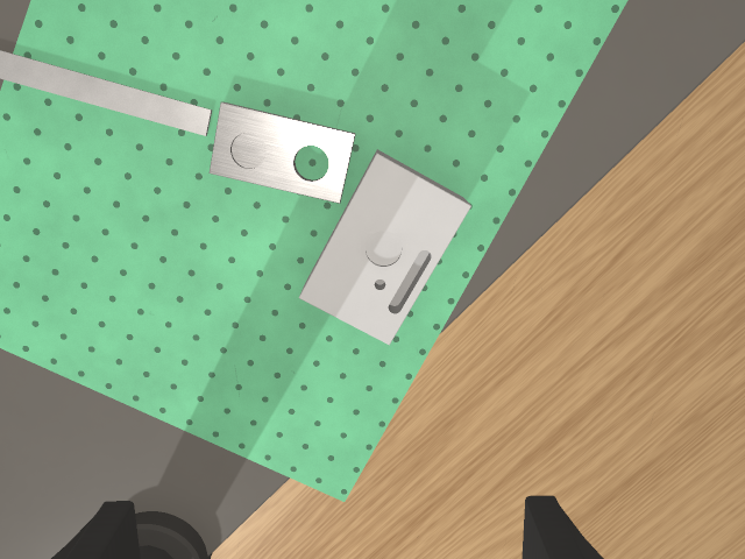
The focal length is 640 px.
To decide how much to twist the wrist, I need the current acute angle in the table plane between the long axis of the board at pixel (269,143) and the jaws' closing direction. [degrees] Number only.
14
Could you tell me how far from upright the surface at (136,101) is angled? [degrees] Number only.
90
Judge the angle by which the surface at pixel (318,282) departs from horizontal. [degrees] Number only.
0
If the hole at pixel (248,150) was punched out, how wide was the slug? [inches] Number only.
1
